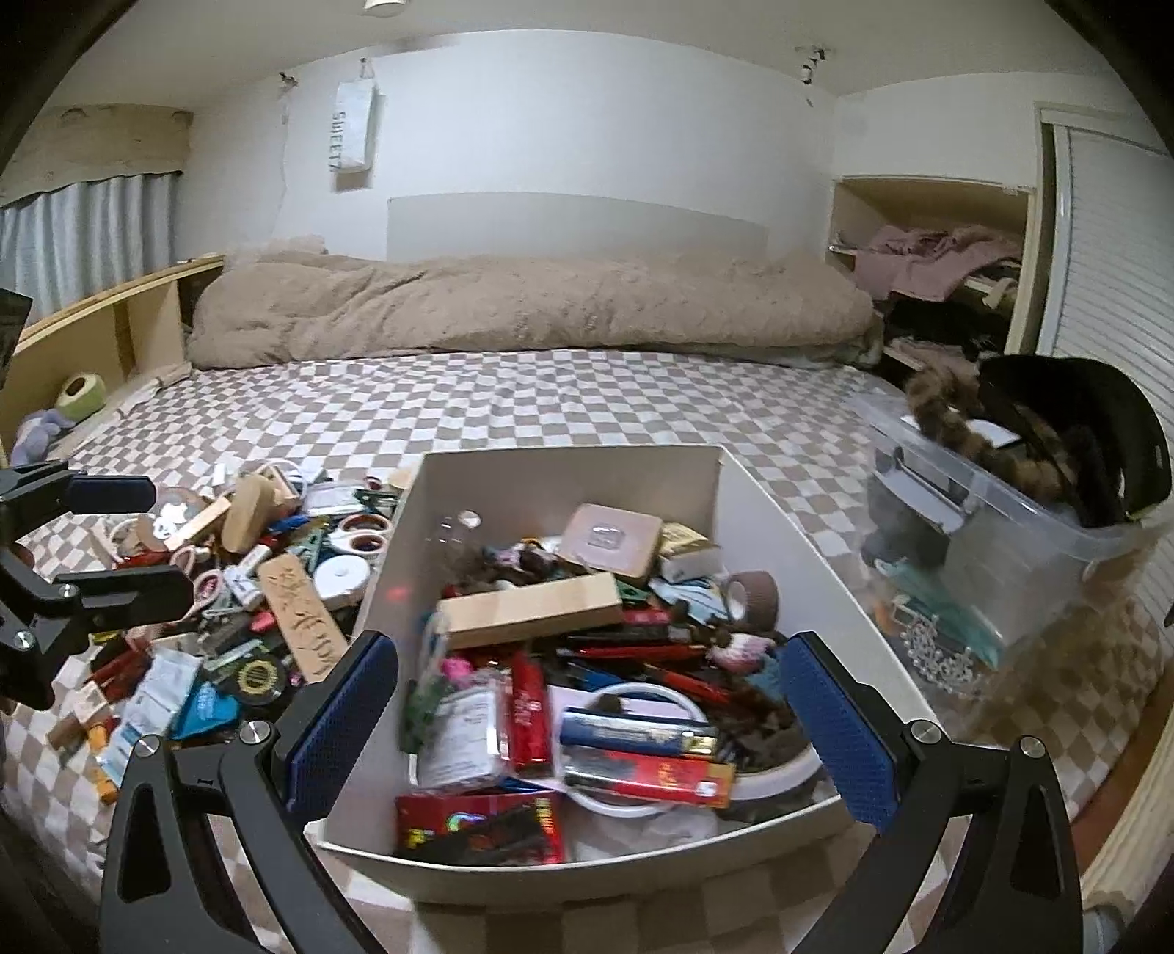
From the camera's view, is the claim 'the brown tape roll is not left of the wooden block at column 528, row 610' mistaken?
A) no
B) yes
A)
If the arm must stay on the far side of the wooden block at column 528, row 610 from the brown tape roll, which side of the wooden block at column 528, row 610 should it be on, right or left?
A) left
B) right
A)
